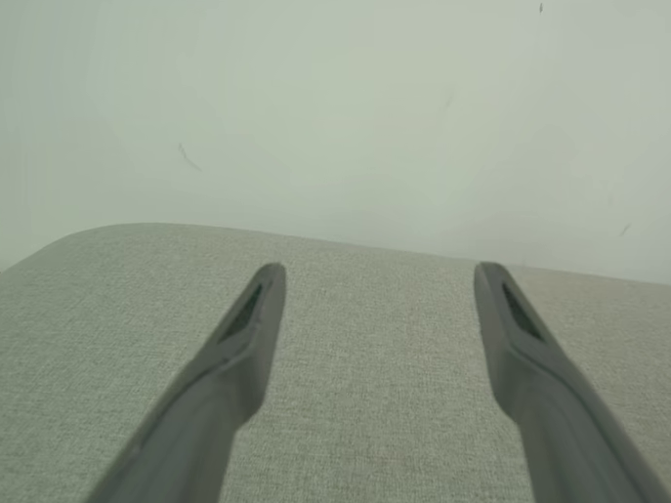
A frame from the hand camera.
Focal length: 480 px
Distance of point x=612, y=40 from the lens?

Approximately 0.482 m

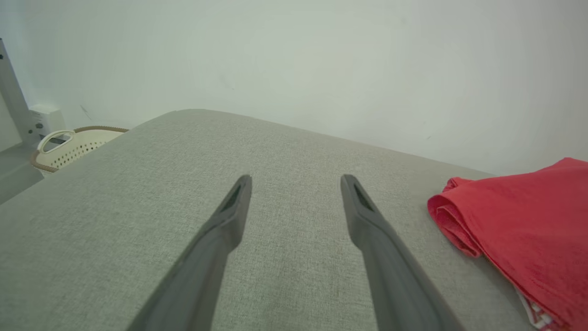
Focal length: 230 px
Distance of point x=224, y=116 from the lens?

Approximately 0.427 m

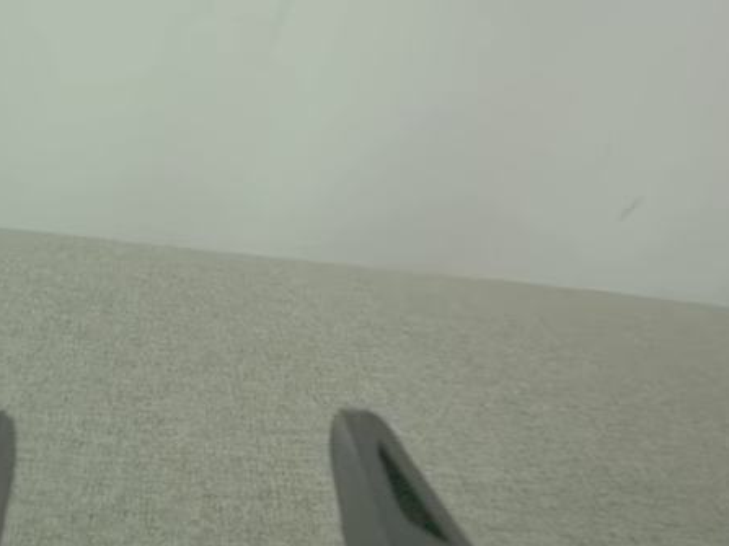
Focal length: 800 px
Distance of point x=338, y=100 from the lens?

Approximately 0.523 m

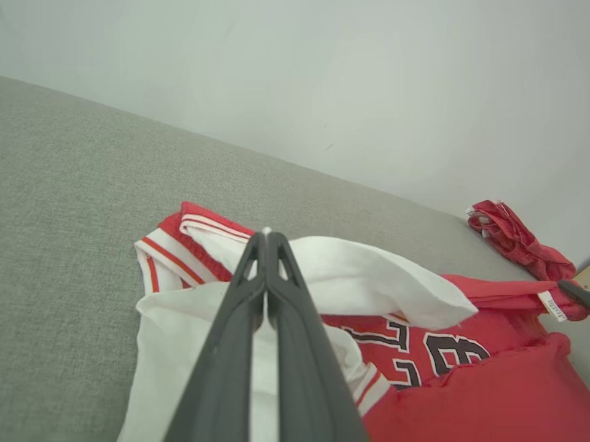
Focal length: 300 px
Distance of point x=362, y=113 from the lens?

Approximately 0.590 m

